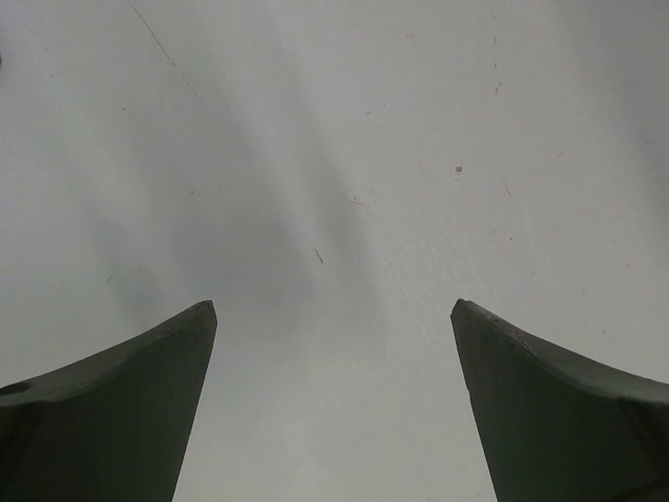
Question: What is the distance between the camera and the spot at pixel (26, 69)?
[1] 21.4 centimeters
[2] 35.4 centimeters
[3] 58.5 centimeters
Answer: [1] 21.4 centimeters

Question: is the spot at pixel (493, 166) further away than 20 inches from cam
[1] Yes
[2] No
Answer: [2] No

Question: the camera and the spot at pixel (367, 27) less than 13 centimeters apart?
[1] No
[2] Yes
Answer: [1] No

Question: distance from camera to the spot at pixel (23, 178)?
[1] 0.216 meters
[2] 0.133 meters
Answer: [1] 0.216 meters

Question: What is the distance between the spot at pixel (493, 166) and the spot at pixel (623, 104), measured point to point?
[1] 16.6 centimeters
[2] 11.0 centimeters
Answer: [2] 11.0 centimeters

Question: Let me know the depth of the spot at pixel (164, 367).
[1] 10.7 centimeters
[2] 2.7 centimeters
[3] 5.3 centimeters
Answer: [1] 10.7 centimeters

